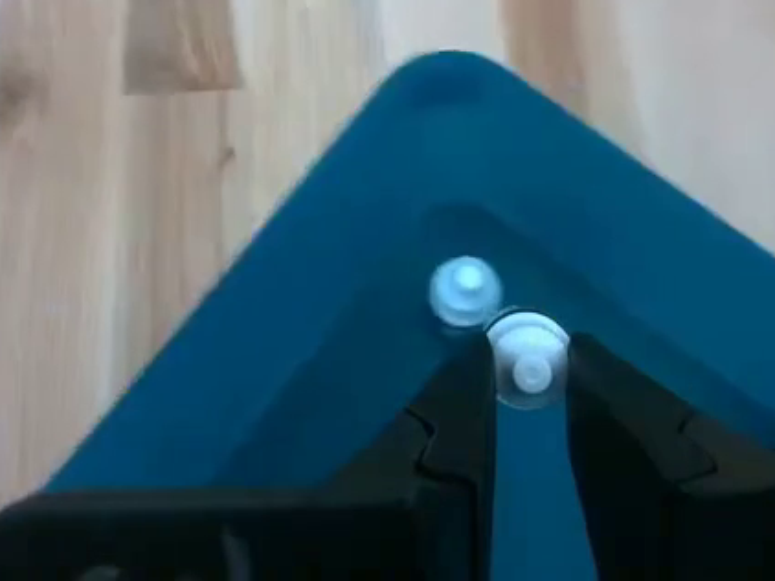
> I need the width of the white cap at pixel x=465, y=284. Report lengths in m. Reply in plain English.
Edge to edge, the white cap at pixel x=465, y=284 spans 0.017 m.
